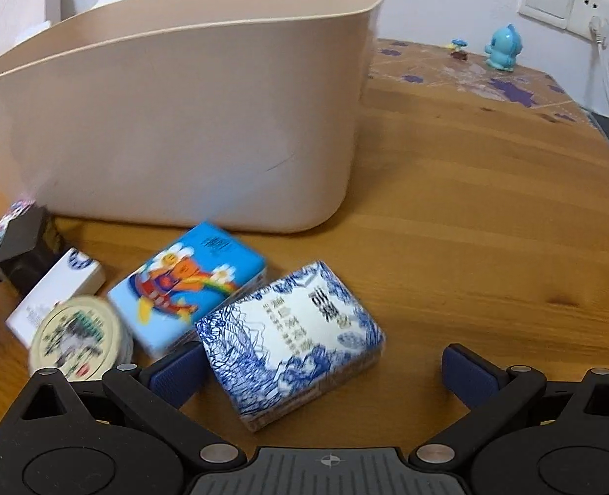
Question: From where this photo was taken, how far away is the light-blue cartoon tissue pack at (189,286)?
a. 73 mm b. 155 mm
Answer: b. 155 mm

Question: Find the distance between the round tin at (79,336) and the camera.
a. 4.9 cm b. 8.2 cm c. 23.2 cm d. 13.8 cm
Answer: d. 13.8 cm

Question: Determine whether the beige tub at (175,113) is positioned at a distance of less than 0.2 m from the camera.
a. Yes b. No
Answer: a. Yes

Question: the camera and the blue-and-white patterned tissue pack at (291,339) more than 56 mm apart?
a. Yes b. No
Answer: a. Yes

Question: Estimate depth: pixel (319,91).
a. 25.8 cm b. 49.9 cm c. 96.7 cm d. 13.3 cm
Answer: d. 13.3 cm

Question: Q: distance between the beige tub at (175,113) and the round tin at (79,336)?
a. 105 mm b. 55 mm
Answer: a. 105 mm

